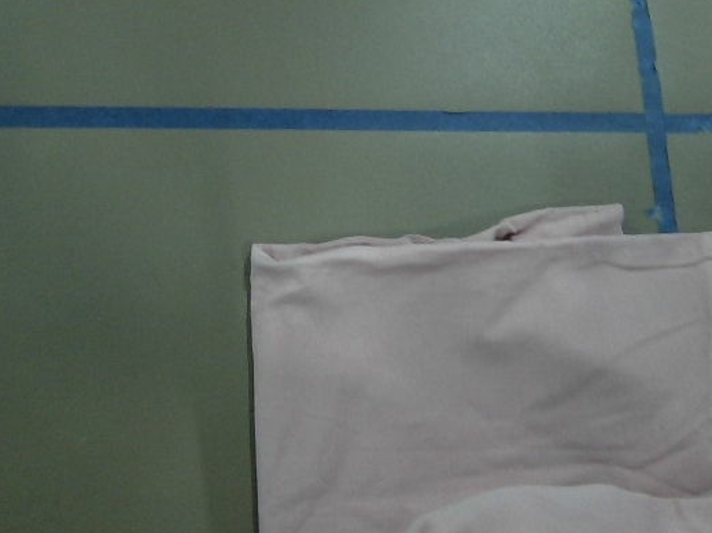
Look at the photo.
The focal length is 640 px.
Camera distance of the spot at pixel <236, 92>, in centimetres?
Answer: 29.0
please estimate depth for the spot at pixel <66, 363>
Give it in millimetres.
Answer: 265
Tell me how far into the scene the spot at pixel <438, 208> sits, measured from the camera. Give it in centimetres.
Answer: 28.9
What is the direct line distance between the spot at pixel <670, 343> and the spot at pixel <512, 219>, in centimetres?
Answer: 9.1
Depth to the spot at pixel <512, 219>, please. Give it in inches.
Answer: 11.5
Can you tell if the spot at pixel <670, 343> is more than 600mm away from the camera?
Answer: No.
